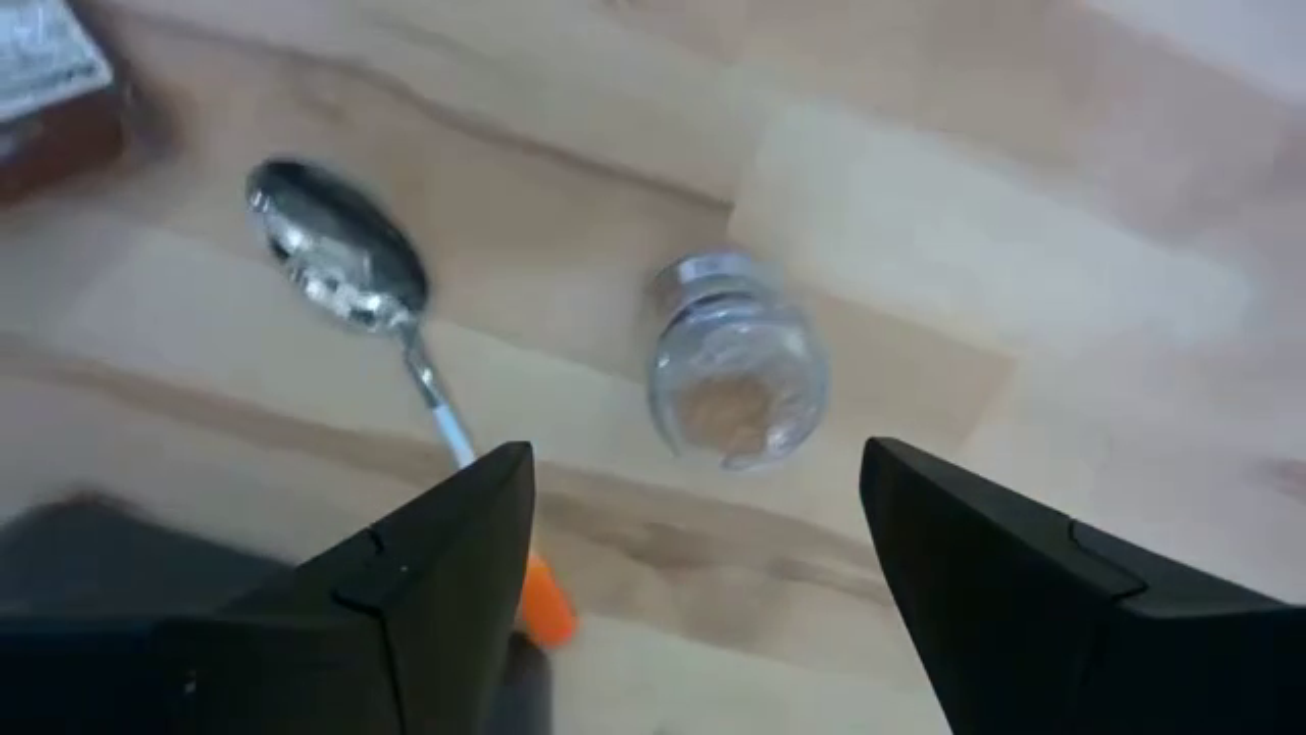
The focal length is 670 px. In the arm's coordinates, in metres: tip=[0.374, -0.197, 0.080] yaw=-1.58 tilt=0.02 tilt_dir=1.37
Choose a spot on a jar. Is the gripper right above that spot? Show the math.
Jar: at (741, 366)
Where the gripper would land: (698, 370)
Gap right in the image ≈ 0.010 m
Gap up in the image ≈ 0.001 m
Image right, in the arm's axes = (cos(yaw), sin(yaw)) = (cos(-1.58), sin(-1.58)) = (-0.009, -1.000)
Image up, in the arm's axes = (-sin(yaw), cos(yaw)) = (1.000, -0.009)
Move = gap right × image right + gap up × image up = 0.010 × (-0.009, -1.000) + 0.001 × (1.000, -0.009) = (0.001, -0.010) m
Goal = tip + move = (0.374, -0.197) + (0.001, -0.010) = (0.375, -0.207) m
Distance to move = √(0.001² + (-0.010)²) = 0.010 m
Lined up (within 0.02 m)? 0.010 < 0.02, so yes
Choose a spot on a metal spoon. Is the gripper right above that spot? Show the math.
Metal spoon: at (347, 256)
Where the gripper would land: (698, 370)
Gap right in the image ≈ -0.086 m
Gap up in the image ≈ 0.022 m
Image right, in the arm's axes = (cos(yaw), sin(yaw)) = (cos(-1.58), sin(-1.58)) = (-0.009, -1.000)
Image up, in the arm's axes = (-sin(yaw), cos(yaw)) = (1.000, -0.009)
Move = gap right × image right + gap up × image up = -0.086 × (-0.009, -1.000) + 0.022 × (1.000, -0.009) = (0.023, 0.086) m
Goal = tip + move = (0.374, -0.197) + (0.023, 0.086) = (0.397, -0.111) m
Distance to move = √(0.023² + 0.086²) = 0.089 m
Lined up (within 0.02 m)? 0.089 ≥ 0.02, so no
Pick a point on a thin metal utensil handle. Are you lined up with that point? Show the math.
Thin metal utensil handle: at (419, 364)
Where the gripper would land: (698, 370)
Gap right in the image ≈ -0.079 m
Gap up in the image ≈ -0.013 m
Image right, in the arm's axes = (cos(yaw), sin(yaw)) = (cos(-1.58), sin(-1.58)) = (-0.009, -1.000)
Image up, in the arm's axes = (-sin(yaw), cos(yaw)) = (1.000, -0.009)
Move = gap right × image right + gap up × image up = -0.079 × (-0.009, -1.000) + (-0.013) × (1.000, -0.009) = (-0.012, 0.079) m
Goal = tip + move = (0.374, -0.197) + (-0.012, 0.079) = (0.362, -0.118) m
Distance to move = √((-0.012)² + 0.079²) = 0.080 m
Lined up (within 0.02 m)? 0.080 ≥ 0.02, so no
